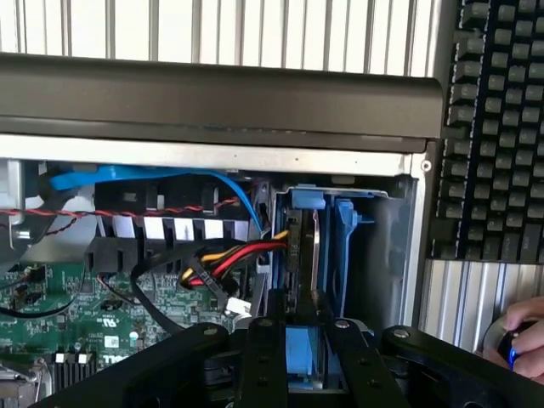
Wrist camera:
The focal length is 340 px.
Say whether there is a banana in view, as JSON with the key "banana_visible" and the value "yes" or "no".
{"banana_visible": "no"}
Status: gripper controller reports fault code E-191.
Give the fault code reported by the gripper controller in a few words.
Fault code E-191.
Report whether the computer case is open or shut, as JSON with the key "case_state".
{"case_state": "open"}
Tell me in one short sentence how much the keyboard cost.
I can't tell the keyboard's price from a photo.
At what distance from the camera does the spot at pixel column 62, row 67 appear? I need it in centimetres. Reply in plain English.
Approximately 15.1 cm.
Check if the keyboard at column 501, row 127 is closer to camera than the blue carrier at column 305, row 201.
No.
